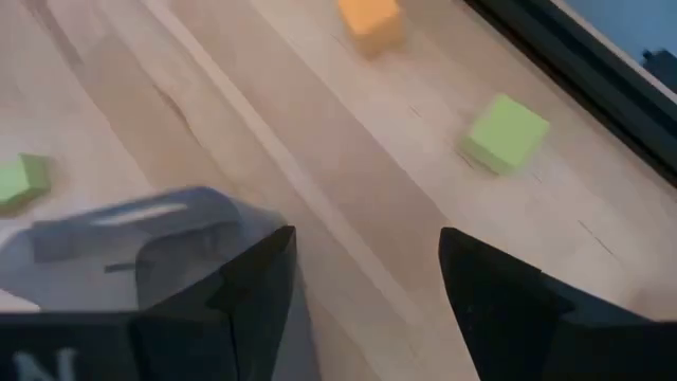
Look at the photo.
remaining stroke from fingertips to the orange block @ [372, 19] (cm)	13
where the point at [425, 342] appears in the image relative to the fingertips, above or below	below
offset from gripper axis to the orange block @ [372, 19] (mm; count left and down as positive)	(-10, -79)
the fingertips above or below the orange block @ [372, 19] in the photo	below
